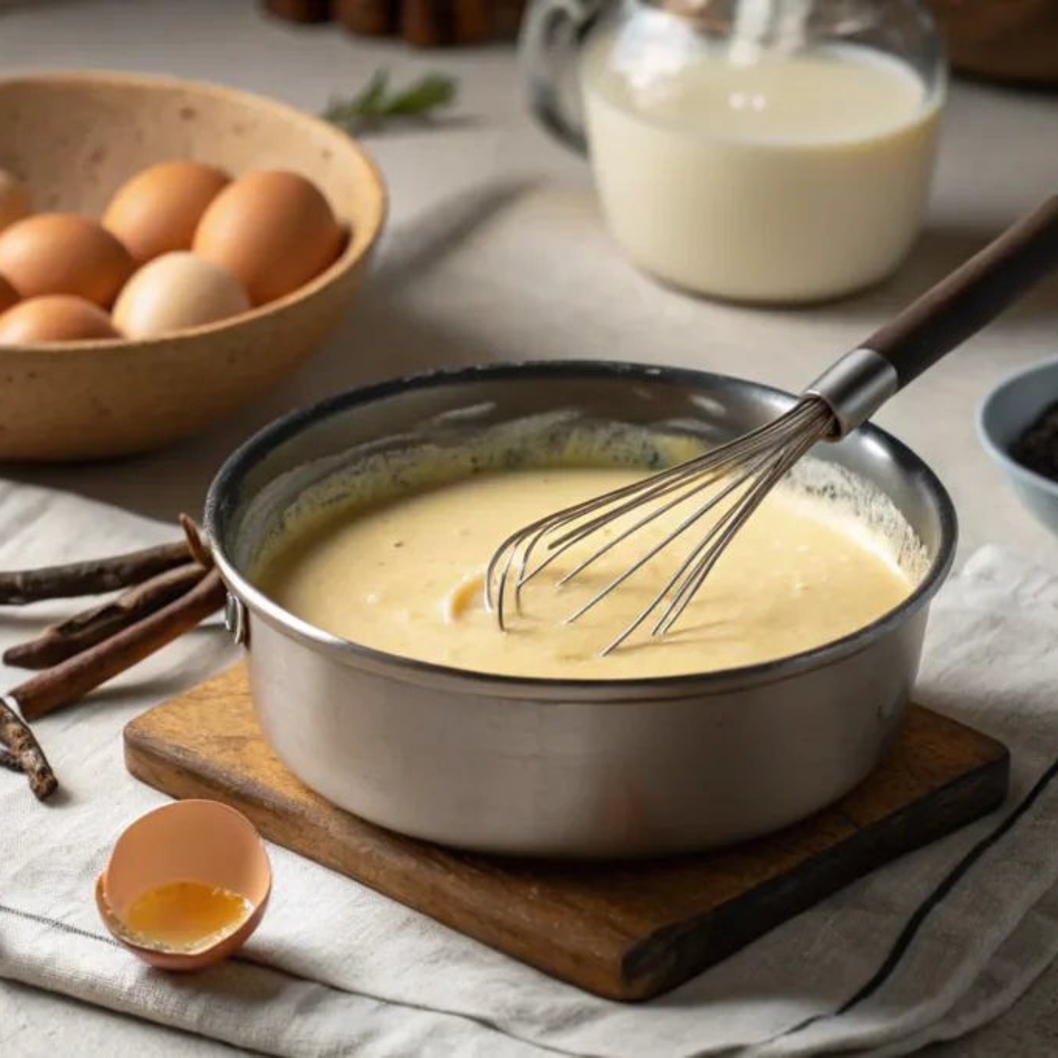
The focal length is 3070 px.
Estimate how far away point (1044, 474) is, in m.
0.994
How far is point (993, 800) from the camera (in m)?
0.843
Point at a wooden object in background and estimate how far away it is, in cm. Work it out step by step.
Position in the image: (580, 900)
Endpoints: (130, 767), (987, 810)
Span in the image = sqrt((987 - 130)^2 + (810 - 767)^2) = 858 px
Actual span: about 22.5 cm
Distance = focal length * actual span / span in the image = 3070 * 22.5 / 858 = 80.5 cm
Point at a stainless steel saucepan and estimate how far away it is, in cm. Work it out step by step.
Position in the image: (542, 724)
Endpoints: (231, 590), (903, 699)
Span in the image = sqrt((903 - 231)^2 + (699 - 590)^2) = 681 px
Actual span: about 17.5 cm
Distance = focal length * actual span / span in the image = 3070 * 17.5 / 681 = 78.9 cm
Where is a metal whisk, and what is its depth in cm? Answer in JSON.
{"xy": [809, 415], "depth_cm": 80.8}
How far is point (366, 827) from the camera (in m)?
0.818
